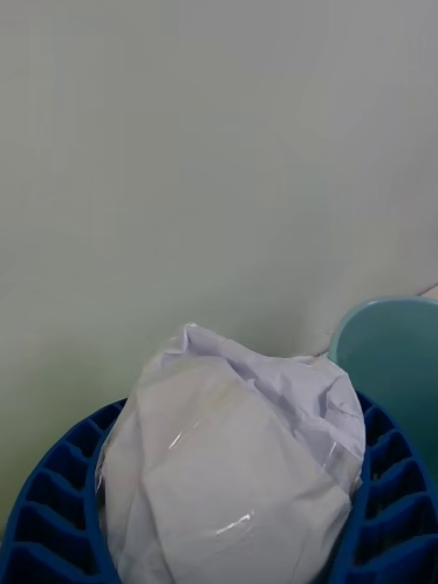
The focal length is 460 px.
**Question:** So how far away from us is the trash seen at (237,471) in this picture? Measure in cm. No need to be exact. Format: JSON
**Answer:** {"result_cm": 9}

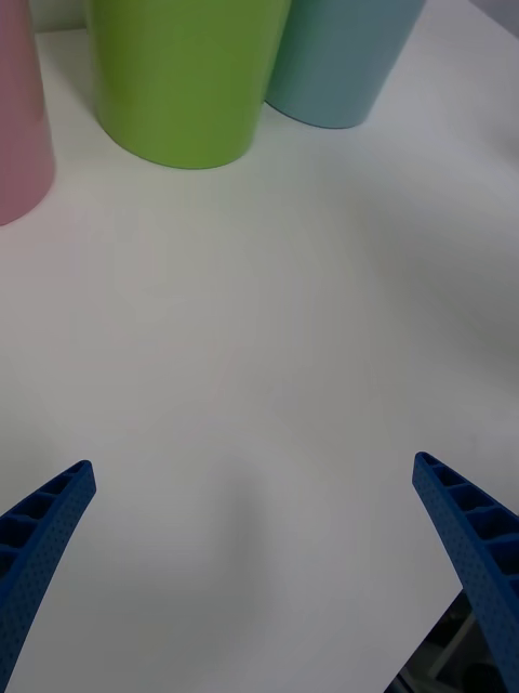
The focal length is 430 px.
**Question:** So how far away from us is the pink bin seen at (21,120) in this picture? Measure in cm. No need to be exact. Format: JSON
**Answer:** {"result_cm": 27}

